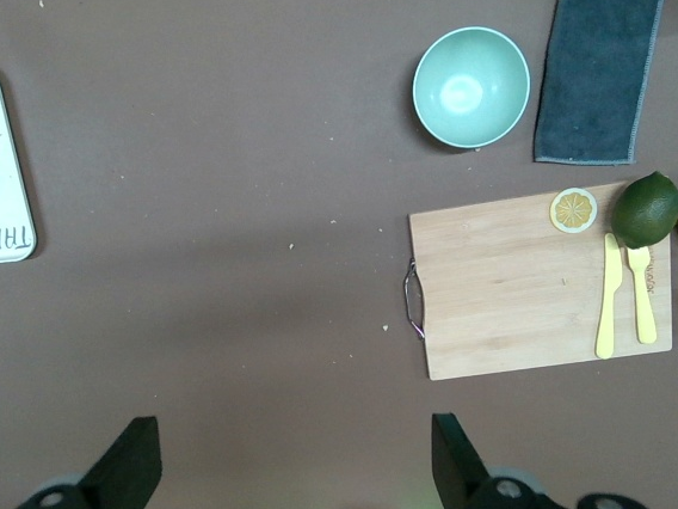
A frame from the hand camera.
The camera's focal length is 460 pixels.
(1) Viewed in portrait after an anticlockwise quarter-turn, does the cutting board @ (511, 284) lie toward the bottom or top?
Solution: Top.
(2) If this photo were flipped horizontally, which side would the dark grey cloth @ (609, 6) be on, left or right?
Solution: Left.
